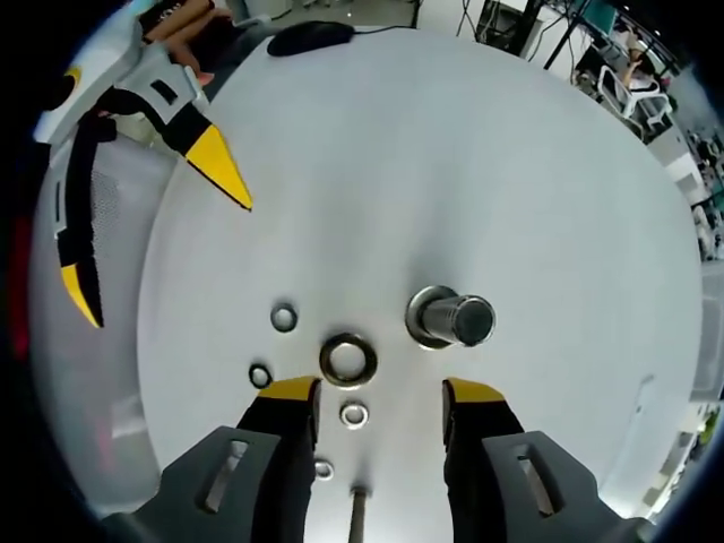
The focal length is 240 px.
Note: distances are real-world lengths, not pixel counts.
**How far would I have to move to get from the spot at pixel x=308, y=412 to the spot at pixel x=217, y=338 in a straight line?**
Around 10.9 centimeters, point to point.

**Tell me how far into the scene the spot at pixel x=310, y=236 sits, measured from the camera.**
It's roughly 15.1 centimeters from the lens.

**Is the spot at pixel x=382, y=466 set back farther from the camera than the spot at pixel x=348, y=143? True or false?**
False.

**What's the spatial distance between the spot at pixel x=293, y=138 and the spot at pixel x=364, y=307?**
My estimate is 14.4 centimeters.

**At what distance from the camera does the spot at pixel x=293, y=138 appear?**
The depth is 16.5 centimeters.

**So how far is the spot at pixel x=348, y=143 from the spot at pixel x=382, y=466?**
The distance is about 23.4 centimeters.

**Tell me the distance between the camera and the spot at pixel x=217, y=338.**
14.3 centimeters or so.

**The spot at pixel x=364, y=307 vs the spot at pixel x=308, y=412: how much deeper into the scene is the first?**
by 6.9 centimeters

